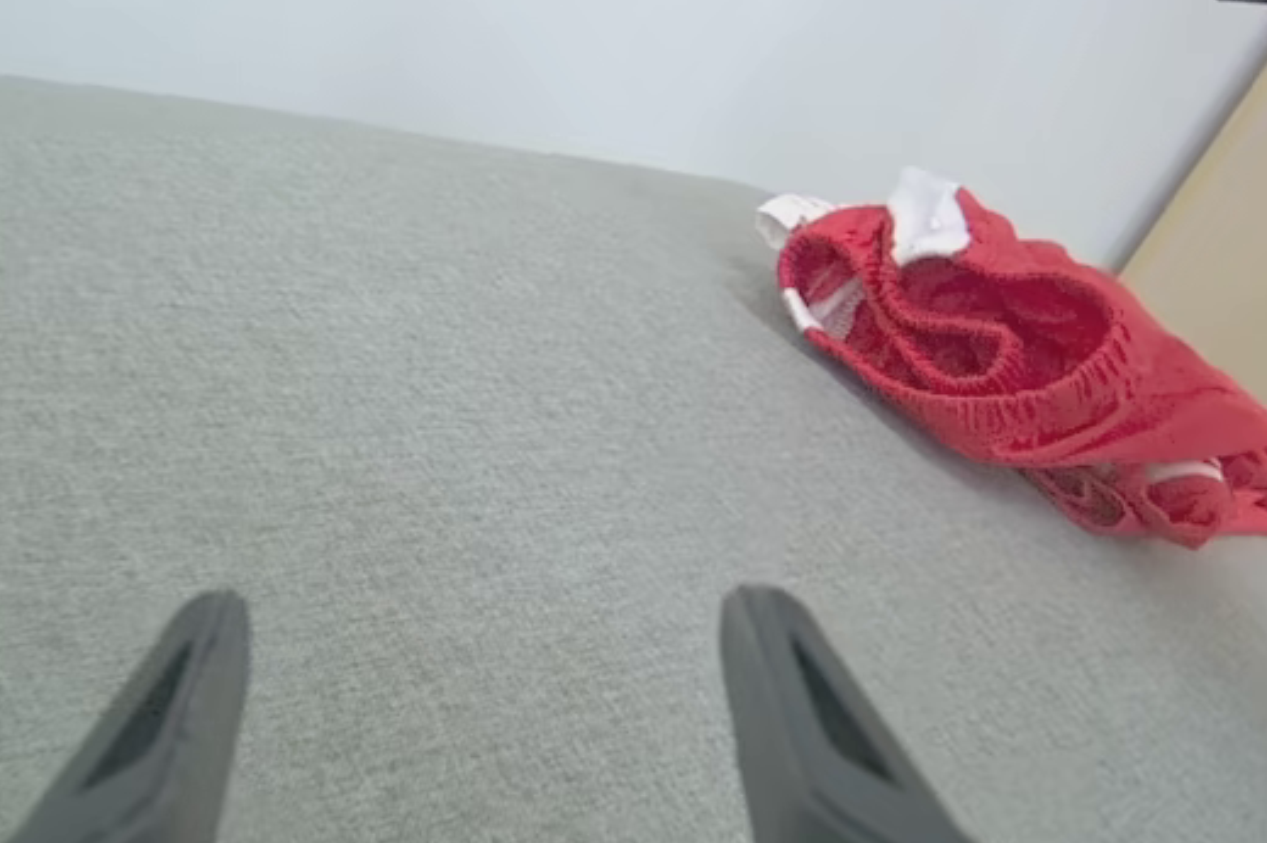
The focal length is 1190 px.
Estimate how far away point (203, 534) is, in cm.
21.0
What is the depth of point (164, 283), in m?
0.27
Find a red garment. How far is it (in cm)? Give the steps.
Pixel: (997, 337)
Edge pixels: (993, 462), (1105, 273)
Size in pixels = √((1105 − 993)² + (462 − 273)²) = 220 px
Physical size ≈ 6.3 cm
Depth = focal length × physical size ÷ size in pixels = 1190 × 6.3 ÷ 220 = 34.1 cm
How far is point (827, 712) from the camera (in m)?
0.09
